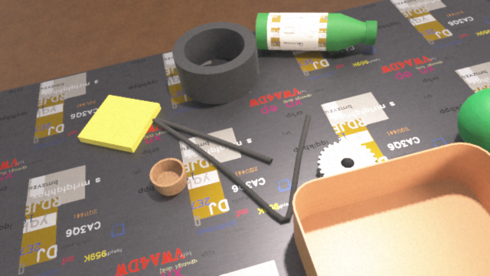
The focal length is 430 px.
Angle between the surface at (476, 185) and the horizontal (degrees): 90
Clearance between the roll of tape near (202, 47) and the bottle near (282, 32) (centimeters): 1
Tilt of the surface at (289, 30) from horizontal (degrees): 50
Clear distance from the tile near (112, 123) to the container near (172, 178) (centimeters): 5
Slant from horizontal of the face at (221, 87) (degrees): 90
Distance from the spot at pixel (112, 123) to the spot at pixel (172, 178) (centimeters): 12
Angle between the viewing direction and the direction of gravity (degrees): 42
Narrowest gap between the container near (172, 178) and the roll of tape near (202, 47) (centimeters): 10
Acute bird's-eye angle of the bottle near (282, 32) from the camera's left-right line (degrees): 10
